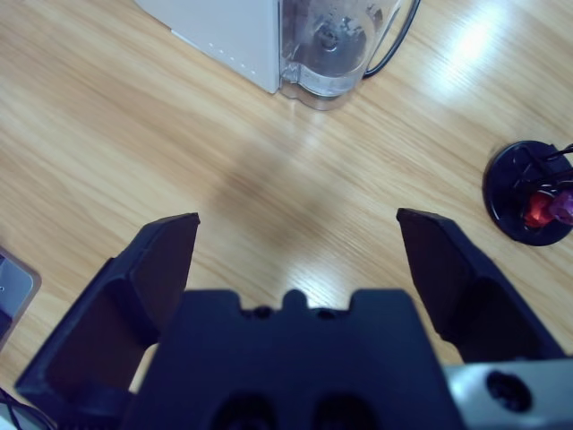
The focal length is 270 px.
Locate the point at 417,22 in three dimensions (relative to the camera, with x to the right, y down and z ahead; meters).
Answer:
(0.134, -0.222, 0.284)

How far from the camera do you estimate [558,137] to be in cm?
28.4

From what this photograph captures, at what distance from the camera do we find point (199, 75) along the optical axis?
26.6 cm

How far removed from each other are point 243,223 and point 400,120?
0.631 feet

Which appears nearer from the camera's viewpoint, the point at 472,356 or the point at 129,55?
the point at 472,356

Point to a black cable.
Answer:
[400,35]

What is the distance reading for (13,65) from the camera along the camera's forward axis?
25.6 cm

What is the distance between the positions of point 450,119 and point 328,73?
153 mm

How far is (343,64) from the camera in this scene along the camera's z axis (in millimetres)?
204

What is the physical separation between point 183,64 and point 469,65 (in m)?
0.301

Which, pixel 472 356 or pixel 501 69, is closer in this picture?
pixel 472 356

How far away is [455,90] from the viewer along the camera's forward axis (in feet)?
0.921

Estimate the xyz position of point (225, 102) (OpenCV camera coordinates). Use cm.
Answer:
(-6.9, -12.5, 26.5)

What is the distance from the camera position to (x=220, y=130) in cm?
26.3

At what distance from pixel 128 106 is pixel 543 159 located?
42.3cm

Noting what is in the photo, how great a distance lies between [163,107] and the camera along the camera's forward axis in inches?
10.29

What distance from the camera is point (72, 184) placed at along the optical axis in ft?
0.824
